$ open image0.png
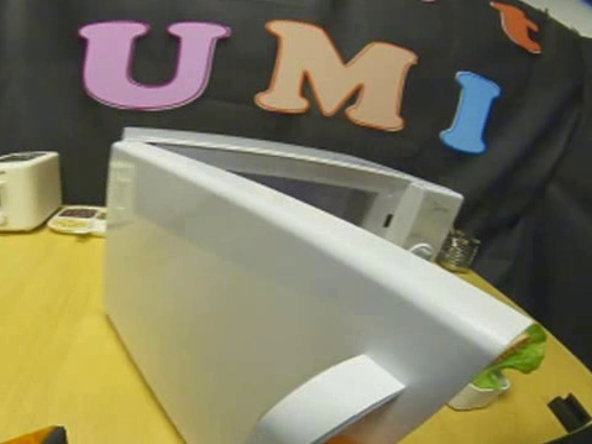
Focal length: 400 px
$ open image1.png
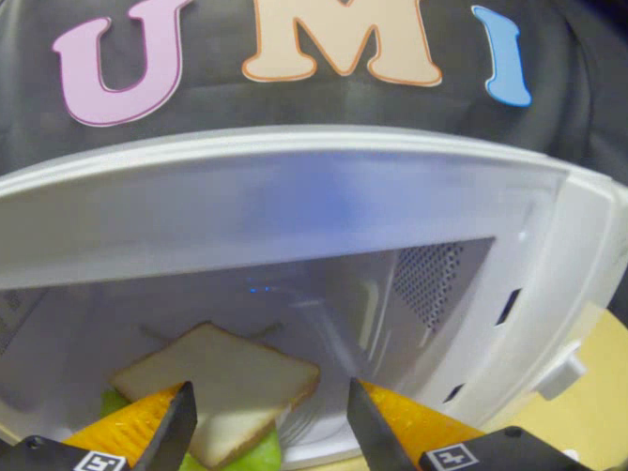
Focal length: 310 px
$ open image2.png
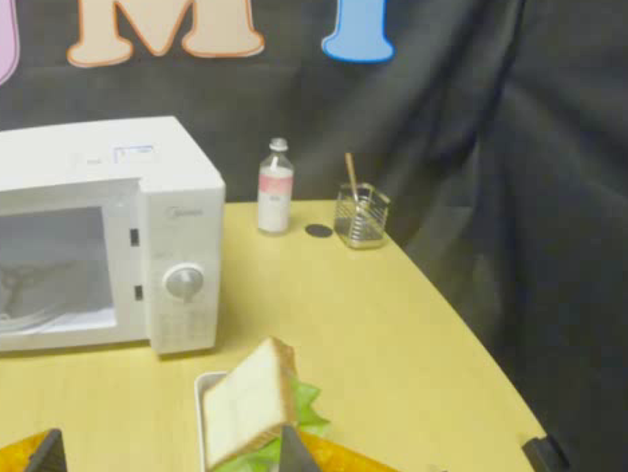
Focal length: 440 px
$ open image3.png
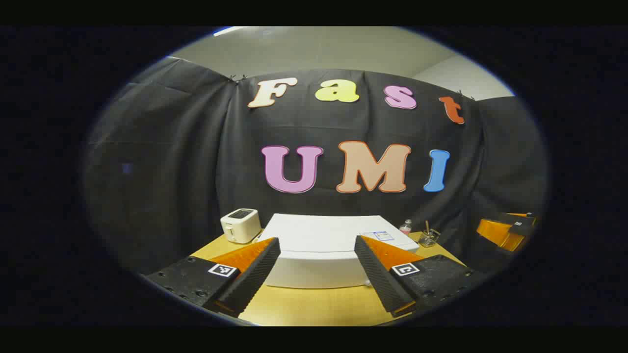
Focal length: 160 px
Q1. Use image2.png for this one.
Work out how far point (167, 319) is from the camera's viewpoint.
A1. 44.8 centimetres

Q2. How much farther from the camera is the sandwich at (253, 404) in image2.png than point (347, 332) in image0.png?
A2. 21.1 centimetres

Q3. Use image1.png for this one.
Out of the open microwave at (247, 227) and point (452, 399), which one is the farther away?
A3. Point (452, 399)

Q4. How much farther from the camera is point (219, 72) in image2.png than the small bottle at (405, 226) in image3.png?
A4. 12.6 centimetres

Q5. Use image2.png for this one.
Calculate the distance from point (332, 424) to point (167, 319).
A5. 23.3 centimetres

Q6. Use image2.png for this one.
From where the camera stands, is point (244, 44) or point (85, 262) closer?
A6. Point (85, 262)

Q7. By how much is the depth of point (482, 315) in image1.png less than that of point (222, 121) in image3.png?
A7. 64.5 centimetres

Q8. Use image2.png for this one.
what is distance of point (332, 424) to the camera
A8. 44.0 centimetres

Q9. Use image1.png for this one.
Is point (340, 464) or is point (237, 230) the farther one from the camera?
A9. Point (340, 464)

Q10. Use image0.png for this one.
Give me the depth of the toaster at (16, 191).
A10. 54.1 centimetres

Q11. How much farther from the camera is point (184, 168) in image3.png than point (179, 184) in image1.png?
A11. 52.3 centimetres

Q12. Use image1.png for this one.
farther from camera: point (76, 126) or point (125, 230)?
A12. Point (76, 126)

